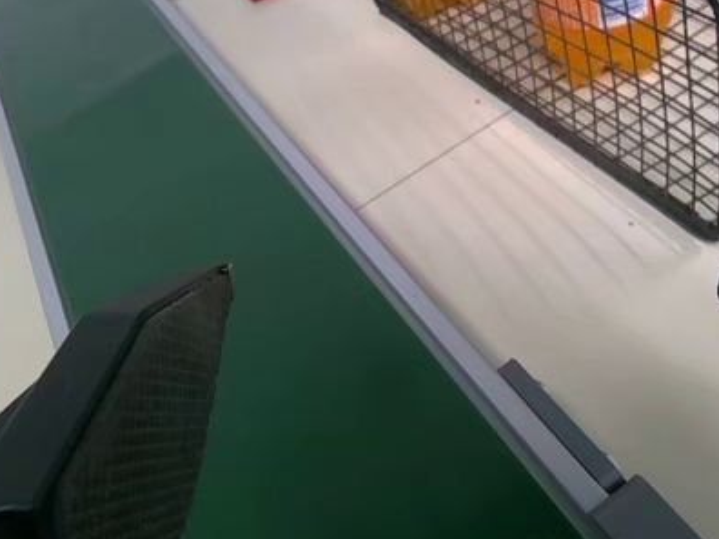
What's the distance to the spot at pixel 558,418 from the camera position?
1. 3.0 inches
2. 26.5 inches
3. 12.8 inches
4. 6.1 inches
4.
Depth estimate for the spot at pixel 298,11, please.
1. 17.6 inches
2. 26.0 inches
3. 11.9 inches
1.
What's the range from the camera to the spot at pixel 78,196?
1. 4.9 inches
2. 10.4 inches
2.
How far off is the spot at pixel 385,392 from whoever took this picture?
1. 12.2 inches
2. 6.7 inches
2.
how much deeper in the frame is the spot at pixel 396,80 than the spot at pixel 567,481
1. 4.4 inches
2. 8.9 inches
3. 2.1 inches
2.
